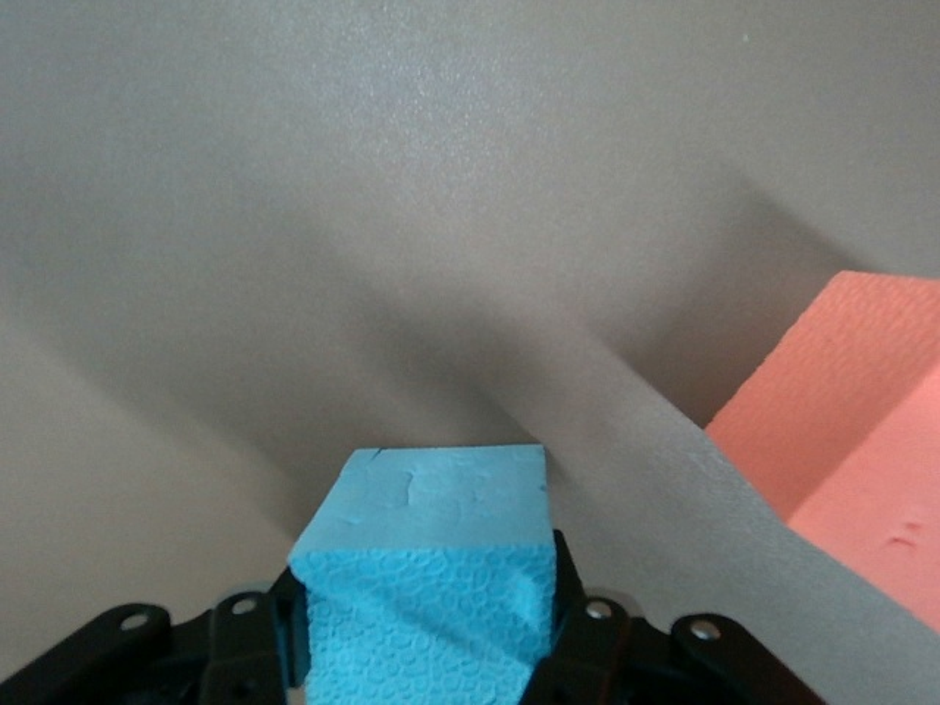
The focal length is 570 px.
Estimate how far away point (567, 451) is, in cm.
17.6
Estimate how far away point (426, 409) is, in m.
0.18
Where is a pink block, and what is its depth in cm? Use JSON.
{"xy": [830, 429], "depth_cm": 11.9}
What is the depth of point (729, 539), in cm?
17.7
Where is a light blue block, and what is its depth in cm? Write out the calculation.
Pixel: (422, 558)
Edge pixels: (302, 580), (554, 573)
Size in pixels = √((554 − 302)² + (580 − 573)²) = 252 px
Actual size ≈ 5.5 cm
Depth = focal length × actual size / size in pixels = 570 × 5.5 / 252 = 12.4 cm
